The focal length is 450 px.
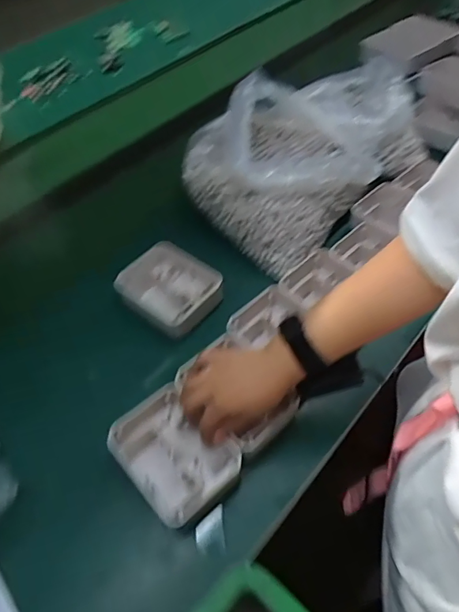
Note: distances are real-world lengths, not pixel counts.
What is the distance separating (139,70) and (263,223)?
70.2cm

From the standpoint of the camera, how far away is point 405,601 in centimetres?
40.8

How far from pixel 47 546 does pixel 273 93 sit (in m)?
0.725

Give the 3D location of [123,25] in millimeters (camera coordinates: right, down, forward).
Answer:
(-278, -734, 1167)

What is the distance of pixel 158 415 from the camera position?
53.9cm

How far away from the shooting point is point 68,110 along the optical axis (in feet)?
3.305

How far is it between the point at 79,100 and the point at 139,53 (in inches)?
8.20

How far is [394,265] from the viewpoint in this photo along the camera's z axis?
41.2 cm

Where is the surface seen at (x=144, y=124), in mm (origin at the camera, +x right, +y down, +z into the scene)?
(-217, -462, 1136)

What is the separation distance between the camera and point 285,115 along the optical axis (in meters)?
0.765

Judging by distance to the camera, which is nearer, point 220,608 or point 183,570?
point 220,608

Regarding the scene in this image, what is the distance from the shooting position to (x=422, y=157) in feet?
2.584

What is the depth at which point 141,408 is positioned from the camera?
51.3 centimetres

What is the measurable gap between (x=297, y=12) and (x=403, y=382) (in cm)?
125.4

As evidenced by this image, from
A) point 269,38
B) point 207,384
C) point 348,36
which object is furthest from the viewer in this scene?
point 269,38

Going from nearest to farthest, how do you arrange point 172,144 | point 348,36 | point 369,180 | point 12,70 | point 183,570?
point 183,570
point 369,180
point 172,144
point 12,70
point 348,36

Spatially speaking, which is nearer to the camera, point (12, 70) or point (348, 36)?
point (12, 70)

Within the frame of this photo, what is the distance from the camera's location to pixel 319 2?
1.400 m

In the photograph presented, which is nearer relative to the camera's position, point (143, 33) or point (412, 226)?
point (412, 226)

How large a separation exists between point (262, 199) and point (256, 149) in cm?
16.3

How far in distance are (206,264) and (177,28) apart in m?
0.826

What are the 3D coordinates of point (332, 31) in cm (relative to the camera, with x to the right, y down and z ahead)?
(27.3, -73.0, 118.5)

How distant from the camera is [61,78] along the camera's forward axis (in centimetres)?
106.2
